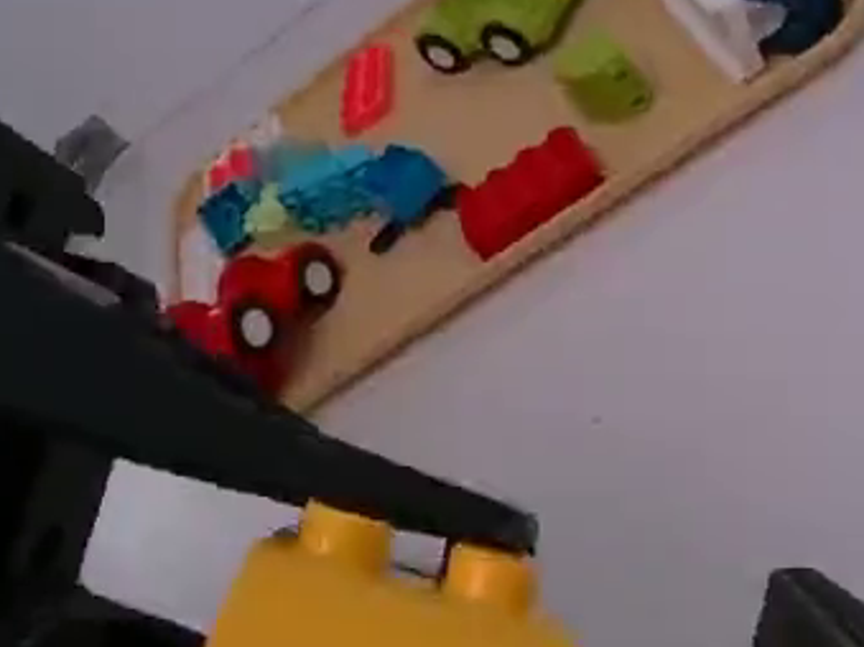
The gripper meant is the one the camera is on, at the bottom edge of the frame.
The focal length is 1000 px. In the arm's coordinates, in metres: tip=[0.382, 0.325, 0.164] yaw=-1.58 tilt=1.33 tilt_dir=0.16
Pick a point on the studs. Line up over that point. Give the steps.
Studs: pixel (490, 576)
Going straight down, the gripper lands at: (431, 630)
Error right in the image ≈ 0.005 m
Error up in the image ≈ 0.006 m
Image right, in the arm's axes = (cos(yaw), sin(yaw)) = (cos(-1.58), sin(-1.58)) = (-0.009, -1.000)
Image up, in the arm's axes = (-sin(yaw), cos(yaw)) = (1.000, -0.009)
Move = error right * image right + error up * image up = 0.005 * (-0.009, -1.000) + 0.006 * (1.000, -0.009) = (0.006, -0.005) m
New position = tip + move = (0.382, 0.325) + (0.006, -0.005) = (0.388, 0.320) m
Length of the move = sqrt(0.006^2 + (-0.005)^2) = 0.008 m
Lined up already (within 0.02 m)? 0.008 < 0.02, so yes
